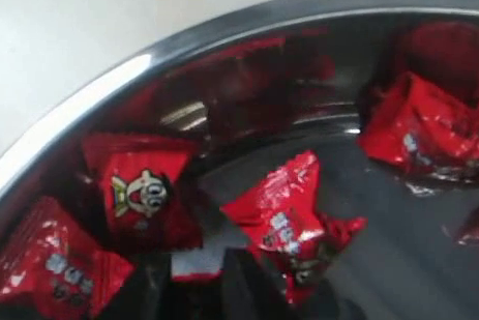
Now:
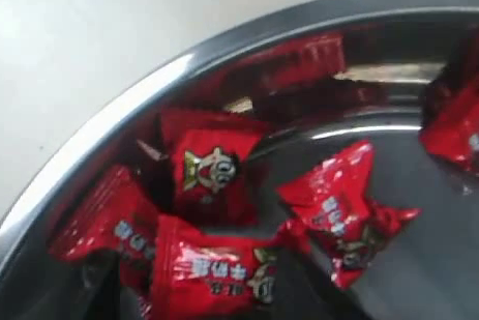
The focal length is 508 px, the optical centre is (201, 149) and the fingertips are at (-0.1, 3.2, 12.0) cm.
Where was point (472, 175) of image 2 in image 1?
[413, 177]
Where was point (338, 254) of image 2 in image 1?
[291, 272]
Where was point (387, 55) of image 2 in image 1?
[318, 61]
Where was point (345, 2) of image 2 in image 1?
[266, 11]
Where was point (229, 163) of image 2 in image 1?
[159, 185]
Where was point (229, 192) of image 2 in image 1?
[165, 215]
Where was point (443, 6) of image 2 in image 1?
[362, 9]
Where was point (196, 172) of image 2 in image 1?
[125, 197]
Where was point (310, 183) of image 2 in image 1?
[257, 199]
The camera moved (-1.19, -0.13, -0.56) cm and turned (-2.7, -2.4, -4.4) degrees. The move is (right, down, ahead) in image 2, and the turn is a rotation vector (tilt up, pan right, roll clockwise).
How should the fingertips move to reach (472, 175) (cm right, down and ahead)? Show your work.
Same point in image 1: (413, 177)
Lens distortion: small
Without the rotation = (413, 177) rotated by (2.7, 2.4, 4.4) degrees = (436, 171)
Disparity in x = 436 - 472 = -36 px
Pixels from centre = 436 - 201 = 235 px
Depth = (focal length * move right - pixels from centre * move ahead) / disparity = (508 * (-1.19) - 235 * (-0.56)) / (-36) = (-604.52 - (-131.6)) / (-36) = -472.92 / (-36) = 13.1 cm
Right of the camera = (x - centre x) * depth / focal length = (472 - 201) * 13.1 / 508 = 7.0 cm
Down from the camera = (y - centre y) * depth / focal length = (175 - 149) * 13.1 / 508 = 0.7 cm
Offset = (right, down, depth) - fingertips = (7.0, 0.7, 13.1) - (-0.1, 3.2, 12.0) = (7.1, -2.5, 1.1) cm
Between the fingers? no
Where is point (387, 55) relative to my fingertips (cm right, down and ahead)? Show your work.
Same point in image 1: (318, 61)
Lens distortion: small
Without the rotation = (318, 61) rotated by (2.7, 2.4, 4.4) degrees = (349, 45)
Disparity in x = 349 - 387 = -38 px
Pixels from centre = 349 - 201 = 148 px
Depth = (focal length * move right - pixels from centre * move ahead) / disparity = (508 * (-1.19) - 148 * (-0.56)) / (-38) = (-604.52 - (-82.88)) / (-38) = -521.64 / (-38) = 13.7 cm
Right of the camera = (x - centre x) * depth / focal length = (387 - 201) * 13.7 / 508 = 5.0 cm
Down from the camera = (y - centre y) * depth / focal length = (55 - 149) * 13.7 / 508 = -2.5 cm
Offset = (right, down, depth) - fingertips = (5.0, -2.5, 13.7) - (-0.1, 3.2, 12.0) = (5.1, -5.7, 1.7) cm
Between the fingers? no
